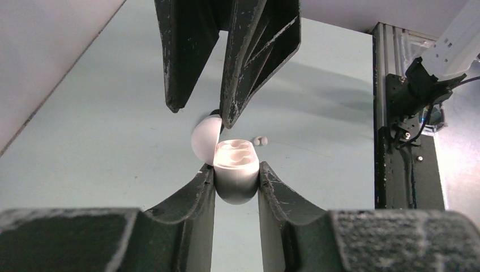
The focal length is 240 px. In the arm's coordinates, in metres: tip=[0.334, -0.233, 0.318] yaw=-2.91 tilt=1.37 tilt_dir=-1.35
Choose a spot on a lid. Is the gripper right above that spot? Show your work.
Lid: pixel (205, 135)
Where the gripper would land: (239, 167)
Error right in the picture ≈ -0.019 m
Error up in the picture ≈ 0.006 m
Picture right, in the arm's axes = (cos(yaw), sin(yaw)) = (cos(-2.91), sin(-2.91)) = (-0.973, -0.230)
Picture up, in the arm's axes = (-sin(yaw), cos(yaw)) = (0.230, -0.973)
Move = error right × picture right + error up × picture up = -0.019 × (-0.973, -0.230) + 0.006 × (0.230, -0.973) = (0.020, -0.001) m
New position = tip + move = (0.334, -0.233) + (0.020, -0.001) = (0.354, -0.234) m
Distance to move = √(0.020² + (-0.001)²) = 0.02002 m
Lined up (within 0.02 m)? 0.02002 ≥ 0.02, so no
